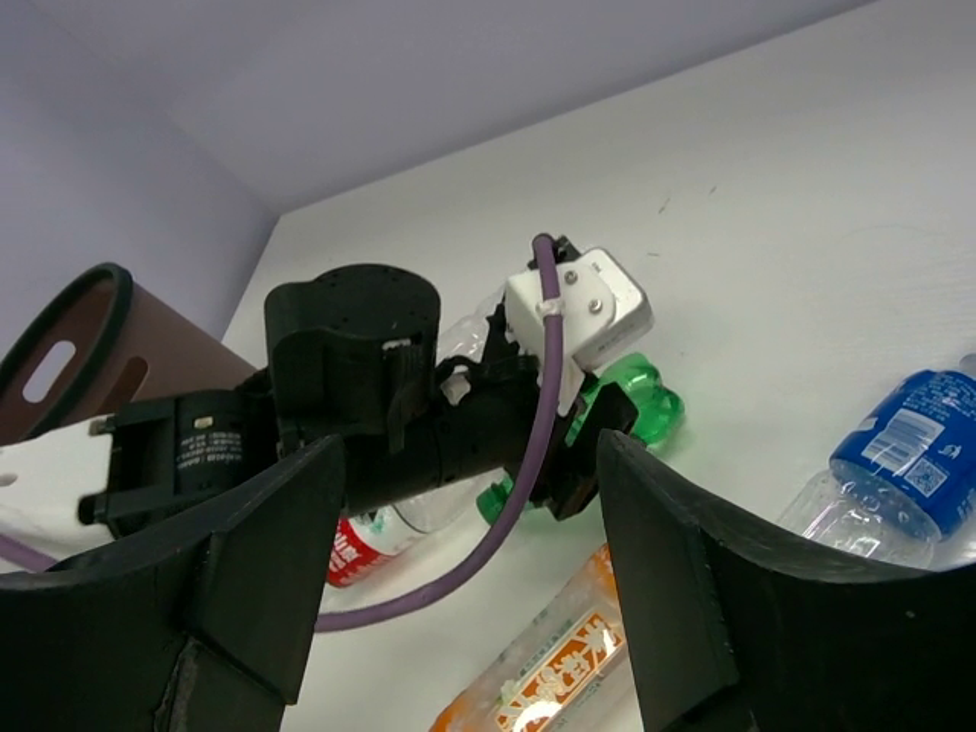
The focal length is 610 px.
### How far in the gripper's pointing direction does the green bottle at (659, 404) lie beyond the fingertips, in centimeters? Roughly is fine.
16 centimeters

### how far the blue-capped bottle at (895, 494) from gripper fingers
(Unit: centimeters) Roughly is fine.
24 centimeters

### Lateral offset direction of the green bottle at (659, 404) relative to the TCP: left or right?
right

